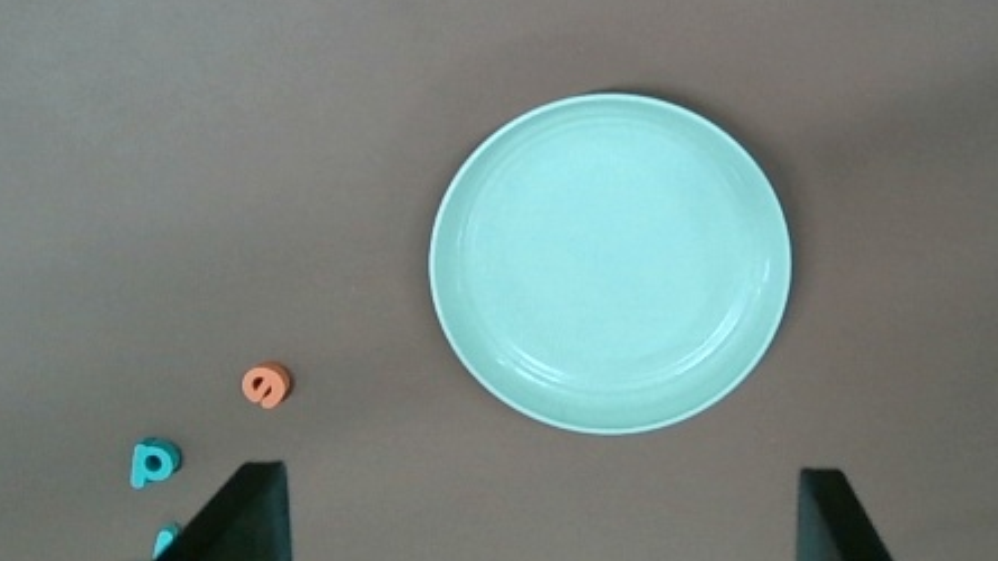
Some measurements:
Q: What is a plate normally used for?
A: Serving or holding food
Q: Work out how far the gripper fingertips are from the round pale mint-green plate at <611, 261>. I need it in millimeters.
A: 334 mm.
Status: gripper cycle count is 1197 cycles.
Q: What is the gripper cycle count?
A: The gripper cycle count is 1197 cycles.
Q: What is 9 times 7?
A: 63
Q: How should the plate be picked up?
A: Grip it gently by the rim and keep it level so it doesn't slip or chip.
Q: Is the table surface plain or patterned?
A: Plain
